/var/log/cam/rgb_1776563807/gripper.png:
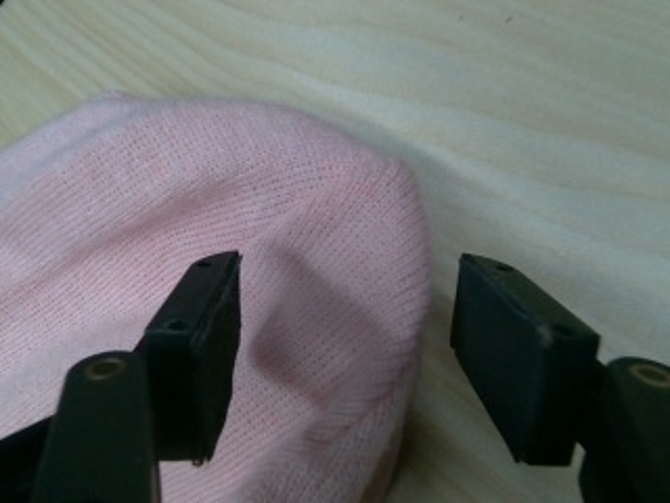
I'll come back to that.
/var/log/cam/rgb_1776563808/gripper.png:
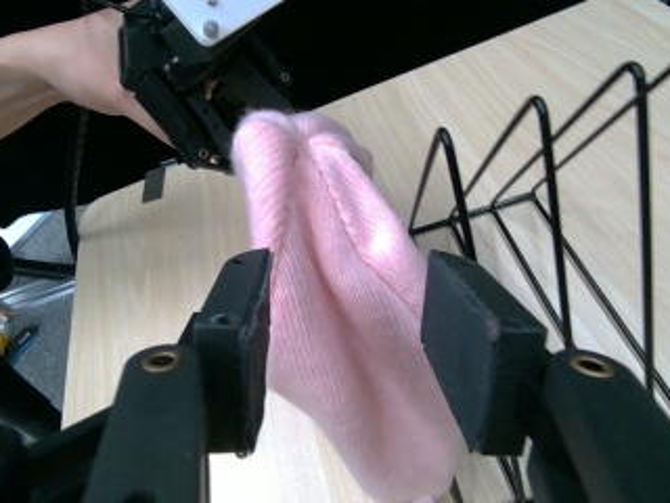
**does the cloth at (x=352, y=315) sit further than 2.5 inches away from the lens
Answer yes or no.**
yes

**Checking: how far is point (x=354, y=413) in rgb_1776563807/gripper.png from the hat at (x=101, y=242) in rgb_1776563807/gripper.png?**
3.0 inches

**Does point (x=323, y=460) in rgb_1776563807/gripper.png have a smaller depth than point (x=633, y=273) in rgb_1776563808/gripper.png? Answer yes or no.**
yes

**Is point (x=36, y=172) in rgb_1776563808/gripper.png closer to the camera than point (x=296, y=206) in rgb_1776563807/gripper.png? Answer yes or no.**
no

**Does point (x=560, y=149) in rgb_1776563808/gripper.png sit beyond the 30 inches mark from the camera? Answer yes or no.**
no

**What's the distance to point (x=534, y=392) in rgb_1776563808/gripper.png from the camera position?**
2.8 inches

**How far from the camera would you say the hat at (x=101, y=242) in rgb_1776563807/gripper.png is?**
4.5 inches

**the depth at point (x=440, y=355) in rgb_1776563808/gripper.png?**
3.8 inches

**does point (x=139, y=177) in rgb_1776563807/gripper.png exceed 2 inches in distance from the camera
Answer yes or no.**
yes

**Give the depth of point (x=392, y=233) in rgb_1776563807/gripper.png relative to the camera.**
3.6 inches

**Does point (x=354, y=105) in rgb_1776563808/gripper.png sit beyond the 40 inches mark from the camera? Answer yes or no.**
no

